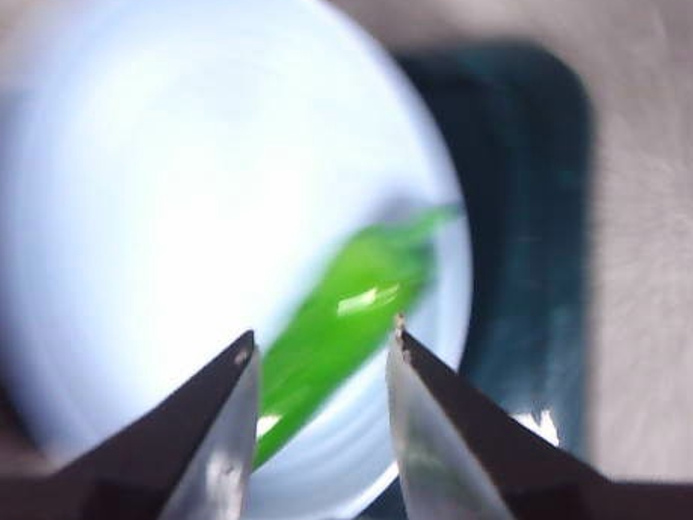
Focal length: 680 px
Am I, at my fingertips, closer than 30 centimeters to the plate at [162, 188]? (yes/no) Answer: yes
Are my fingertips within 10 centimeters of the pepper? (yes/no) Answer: yes
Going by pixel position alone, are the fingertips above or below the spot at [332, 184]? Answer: below
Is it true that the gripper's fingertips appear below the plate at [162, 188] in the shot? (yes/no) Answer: yes
